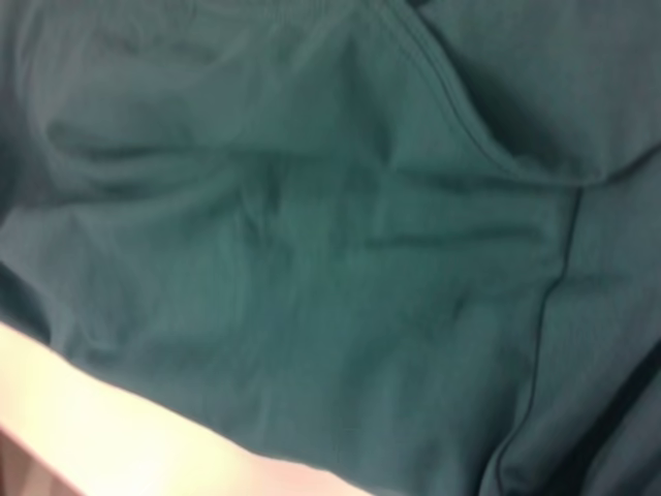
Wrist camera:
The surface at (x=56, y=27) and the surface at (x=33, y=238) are 11.3 cm apart.
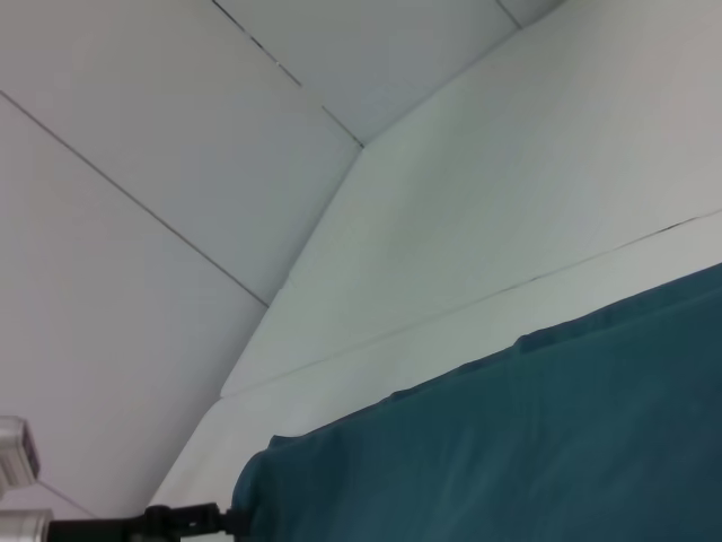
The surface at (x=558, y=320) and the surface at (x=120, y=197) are 76.7 cm apart.
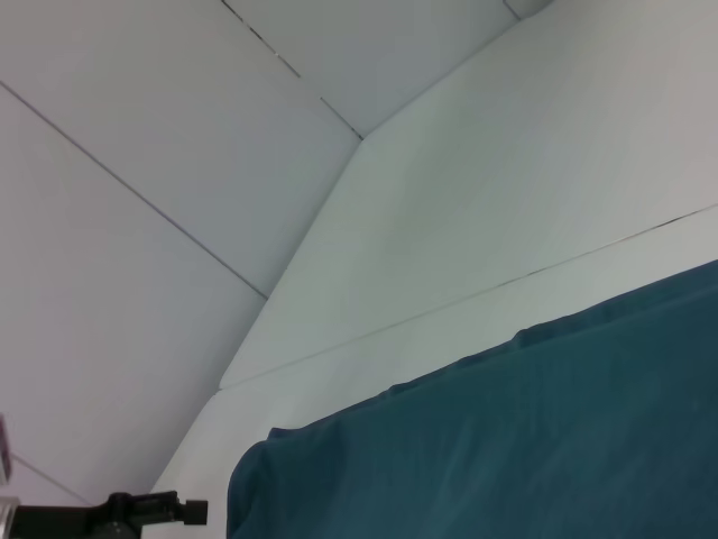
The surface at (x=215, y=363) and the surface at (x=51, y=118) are 43.3 cm apart.
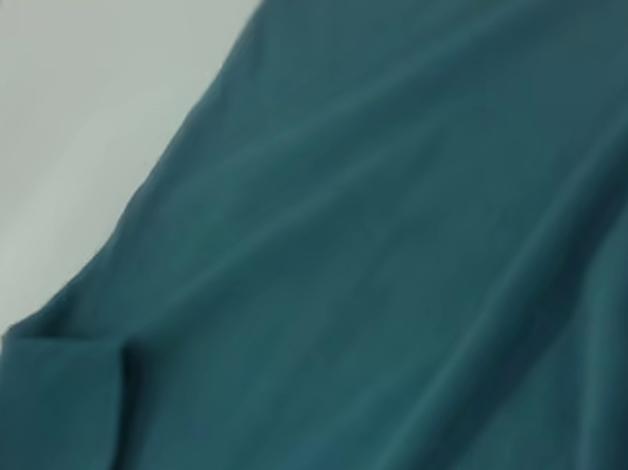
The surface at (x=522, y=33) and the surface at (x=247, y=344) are 17.6 cm apart.
